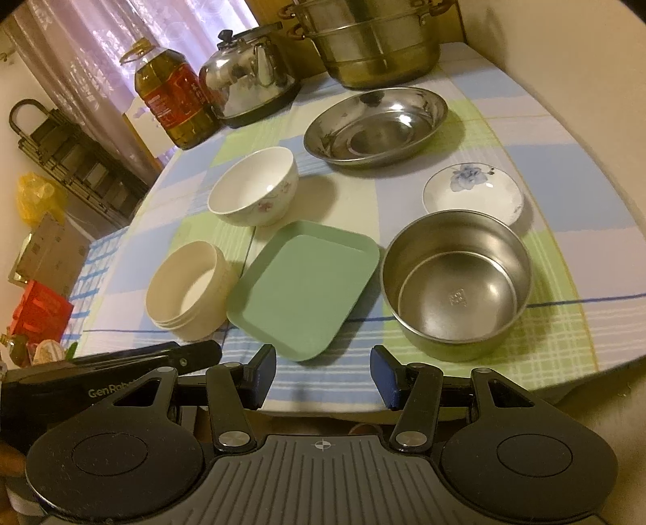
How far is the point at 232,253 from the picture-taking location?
0.395 m

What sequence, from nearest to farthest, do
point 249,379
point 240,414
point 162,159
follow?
point 240,414, point 249,379, point 162,159

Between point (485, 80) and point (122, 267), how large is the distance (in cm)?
79.8

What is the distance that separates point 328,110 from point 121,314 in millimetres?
492

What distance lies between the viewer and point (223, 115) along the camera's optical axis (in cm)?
65.0

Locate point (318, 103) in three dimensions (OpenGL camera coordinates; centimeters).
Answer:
(-0.7, 37.8, -57.0)

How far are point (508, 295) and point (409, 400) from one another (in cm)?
19.7

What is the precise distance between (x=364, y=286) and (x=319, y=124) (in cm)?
31.0

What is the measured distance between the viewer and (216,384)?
0.266 ft

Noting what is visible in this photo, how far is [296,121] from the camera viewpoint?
0.554 metres

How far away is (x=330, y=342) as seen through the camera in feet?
0.838

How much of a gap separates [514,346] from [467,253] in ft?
0.307

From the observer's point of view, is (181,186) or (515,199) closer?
(515,199)

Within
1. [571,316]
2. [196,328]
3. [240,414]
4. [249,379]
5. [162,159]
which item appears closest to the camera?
[240,414]

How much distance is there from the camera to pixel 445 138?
14.05 inches

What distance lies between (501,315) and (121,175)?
8.988 ft

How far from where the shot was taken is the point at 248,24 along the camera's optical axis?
118.8cm

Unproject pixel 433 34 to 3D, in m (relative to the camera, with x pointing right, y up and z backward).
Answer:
(0.220, 0.485, -0.418)

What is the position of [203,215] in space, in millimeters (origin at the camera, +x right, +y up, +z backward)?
(-204, 112, -488)

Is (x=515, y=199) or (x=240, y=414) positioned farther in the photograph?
(x=515, y=199)

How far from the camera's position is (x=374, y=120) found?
0.428m

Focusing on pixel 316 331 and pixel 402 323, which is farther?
pixel 316 331

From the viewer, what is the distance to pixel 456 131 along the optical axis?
35.7cm
